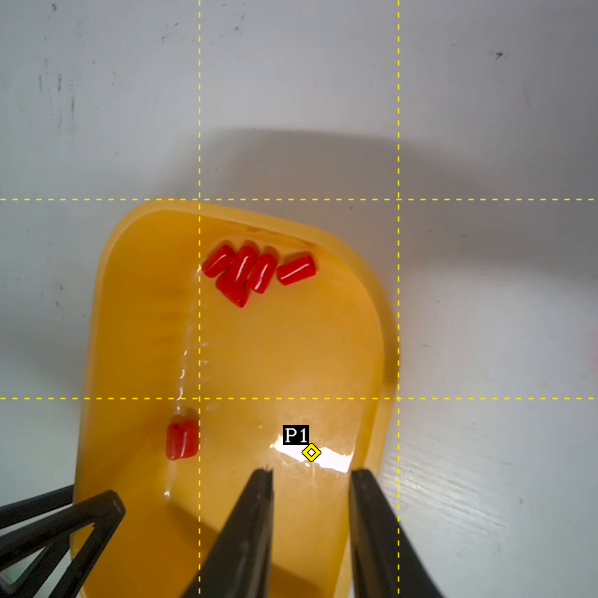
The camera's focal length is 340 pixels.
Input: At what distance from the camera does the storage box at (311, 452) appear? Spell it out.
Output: Twenty centimetres.
